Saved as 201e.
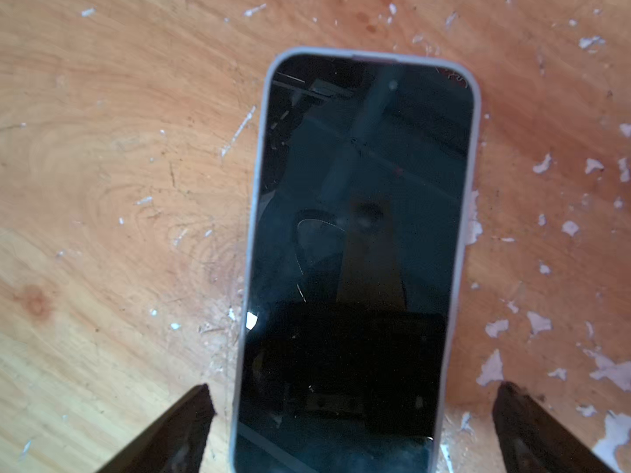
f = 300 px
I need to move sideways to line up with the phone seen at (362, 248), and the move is 0.4 centimetres right.
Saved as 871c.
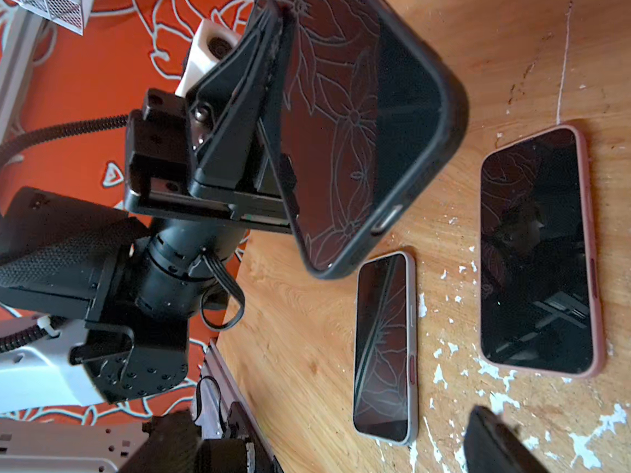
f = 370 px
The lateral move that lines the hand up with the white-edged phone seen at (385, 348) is 5.2 centimetres right.
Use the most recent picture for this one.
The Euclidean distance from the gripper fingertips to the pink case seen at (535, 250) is 20.2 centimetres.
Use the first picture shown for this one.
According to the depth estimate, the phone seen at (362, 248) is 10.9 centimetres from the camera.
